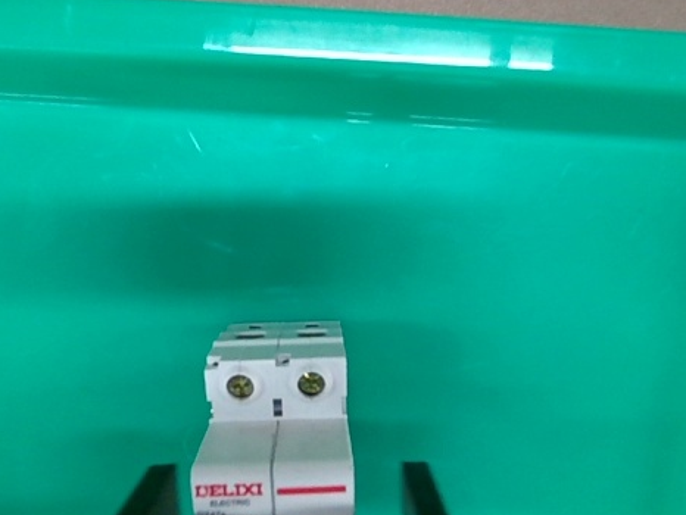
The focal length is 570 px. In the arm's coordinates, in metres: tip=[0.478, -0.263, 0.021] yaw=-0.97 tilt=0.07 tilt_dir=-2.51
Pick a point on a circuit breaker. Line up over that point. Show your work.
Circuit breaker: at (276, 478)
Where the gripper would land: (288, 487)
Gap right in the image ≈ 0.000 m
Gap up in the image ≈ 0.023 m
Image right, in the arm's axes = (cos(yaw), sin(yaw)) = (cos(-0.97), sin(-0.97)) = (0.565, -0.825)
Image up, in the arm's axes = (-sin(yaw), cos(yaw)) = (0.825, 0.565)
Move = gap right × image right + gap up × image up = 0.000 × (0.565, -0.825) + 0.023 × (0.825, 0.565) = (0.019, 0.013) m
Goal = tip + move = (0.478, -0.263) + (0.019, 0.013) = (0.497, -0.250) m
Length of the move = √(0.019² + 0.013²) = 0.023 m
Lined up already (within 0.02 m)? 0.023 ≥ 0.02, so no
